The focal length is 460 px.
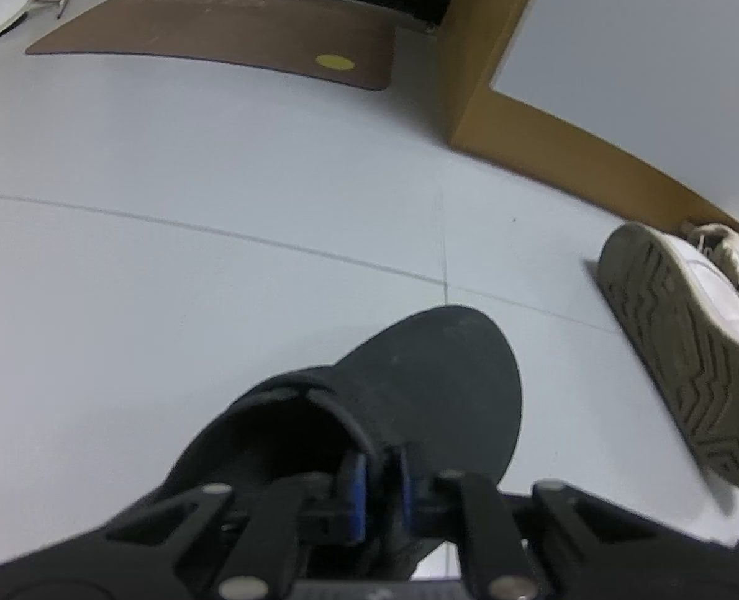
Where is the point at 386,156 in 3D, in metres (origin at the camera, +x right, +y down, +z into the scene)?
(0.017, -0.153, 0.470)

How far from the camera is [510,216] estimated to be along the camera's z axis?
46.4 centimetres

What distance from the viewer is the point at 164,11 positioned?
63.2 centimetres

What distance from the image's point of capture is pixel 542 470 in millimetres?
285

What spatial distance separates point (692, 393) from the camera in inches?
13.00

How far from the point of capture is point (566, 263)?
441 millimetres

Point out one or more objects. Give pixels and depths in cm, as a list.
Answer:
- brown doormat [234,38]: 59.0 cm

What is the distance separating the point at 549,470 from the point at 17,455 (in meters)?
0.35

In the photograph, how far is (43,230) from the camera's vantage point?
0.987 ft

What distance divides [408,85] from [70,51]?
50.7 centimetres

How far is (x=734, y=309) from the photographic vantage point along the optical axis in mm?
325

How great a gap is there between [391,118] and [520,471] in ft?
1.38

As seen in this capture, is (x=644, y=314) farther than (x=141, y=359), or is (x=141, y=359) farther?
(x=644, y=314)

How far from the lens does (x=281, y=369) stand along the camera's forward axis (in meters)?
0.28

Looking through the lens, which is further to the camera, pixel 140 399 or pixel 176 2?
pixel 176 2

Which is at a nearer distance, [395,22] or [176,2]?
[176,2]

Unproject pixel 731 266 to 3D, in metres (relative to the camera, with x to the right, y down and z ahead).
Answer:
(0.434, -0.053, 0.428)

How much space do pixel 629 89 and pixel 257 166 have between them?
39.8 cm
